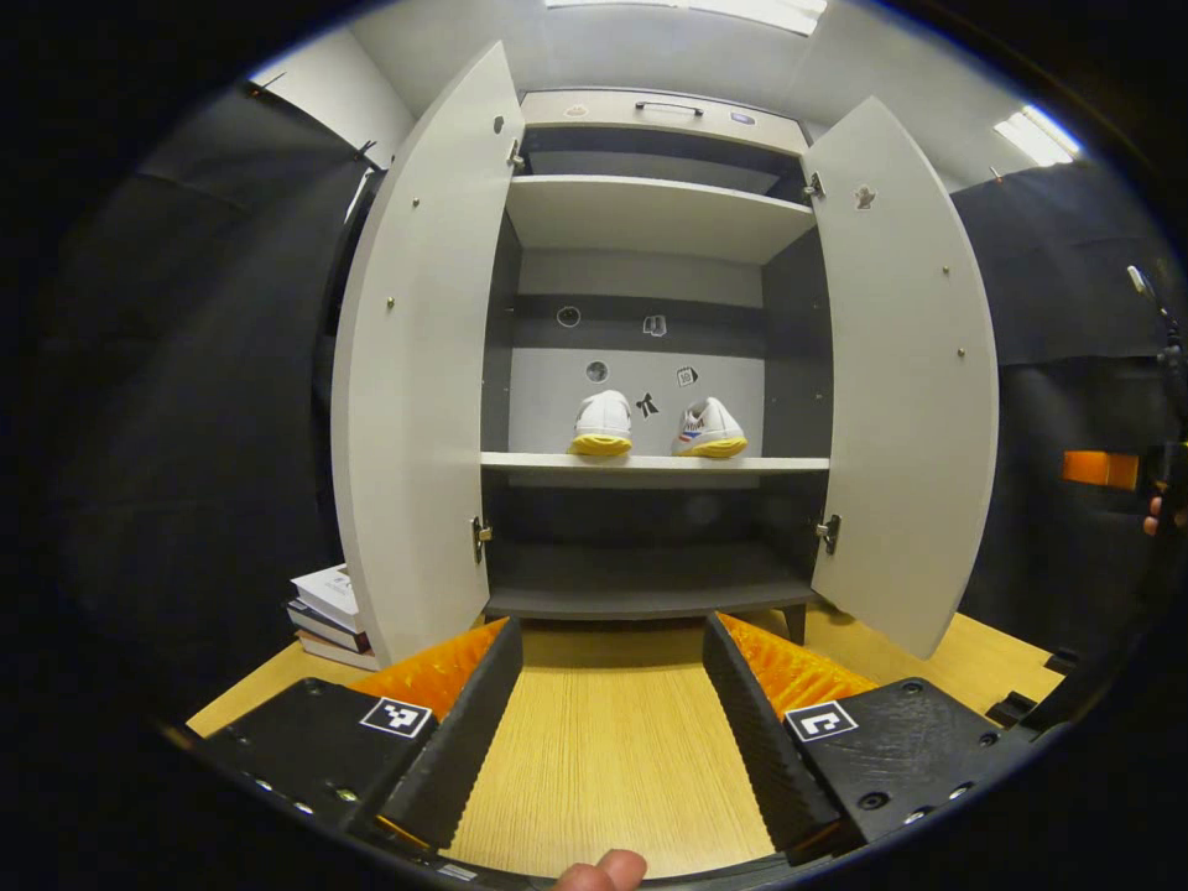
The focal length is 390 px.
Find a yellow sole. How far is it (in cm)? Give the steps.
Position in the image: (590, 443)
Edges: (571, 444), (631, 444)
Size in the image = 631 - 571 = 60 px
True size ~ 6.5 cm
Depth = focal length * true size / size in the image = 390 * 6.5 / 60 = 42.2 cm
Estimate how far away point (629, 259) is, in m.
0.654
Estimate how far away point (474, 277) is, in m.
0.371
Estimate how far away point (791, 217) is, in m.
0.472
